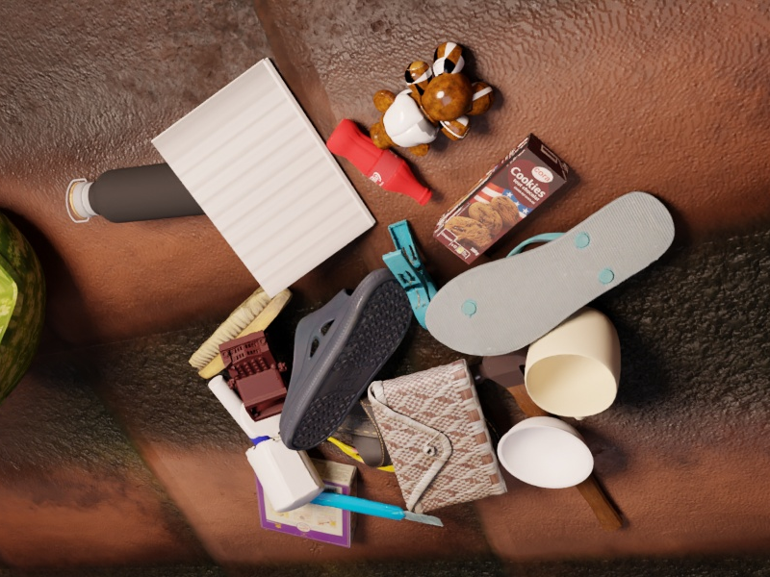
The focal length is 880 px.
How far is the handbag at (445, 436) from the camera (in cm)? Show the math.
Opposite edges: (414, 373), (456, 504)
True size across the view ≈ 16.6 cm
Size in pixels = sqrt((456 - 414)^2 + (504 - 373)^2) = 138 px
Depth = focal length * true size / size in pixels = 880 * 16.6 / 138 = 105.9 cm
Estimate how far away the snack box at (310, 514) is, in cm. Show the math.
Opposite edges: (255, 485), (354, 485)
True size across the view ≈ 14.5 cm
Size in pixels = 354 - 255 = 99 px
Depth = focal length * true size / size in pixels = 880 * 14.5 / 99 = 128.9 cm
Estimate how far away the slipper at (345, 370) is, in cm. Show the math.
Opposite edges: (393, 274), (279, 431)
True size across the view ≈ 23.1 cm
Size in pixels = sqrt((393 - 279)^2 + (431 - 274)^2) = 194 px
Depth = focal length * true size / size in pixels = 880 * 23.1 / 194 = 104.8 cm
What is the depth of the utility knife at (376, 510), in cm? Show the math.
Opposite edges: (316, 497), (442, 523)
True size across the view ≈ 17.9 cm
Size in pixels = sqrt((442 - 316)^2 + (523 - 497)^2) = 129 px
Depth = focal length * true size / size in pixels = 880 * 17.9 / 129 = 122.1 cm
